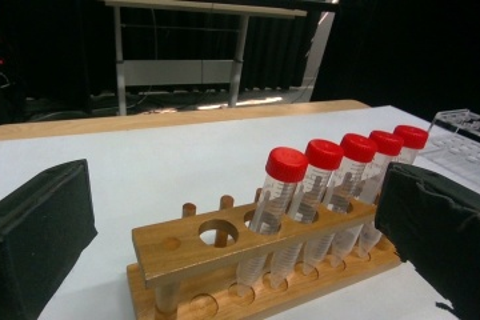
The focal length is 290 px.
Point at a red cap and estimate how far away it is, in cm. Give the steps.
Position in the image: (288, 163)
Edge pixels: (268, 158), (305, 170)
Size in the image = √((305 − 268)² + (170 − 158)²) = 39 px
Real size ≈ 1.9 cm
Distance = focal length × real size ÷ size in the image = 290 × 1.9 ÷ 39 = 14.1 cm
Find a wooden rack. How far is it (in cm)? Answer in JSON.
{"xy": [182, 276], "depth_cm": 14.5}
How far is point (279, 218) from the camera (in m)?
0.16
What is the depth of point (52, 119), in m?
1.75
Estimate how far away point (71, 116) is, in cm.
181.1
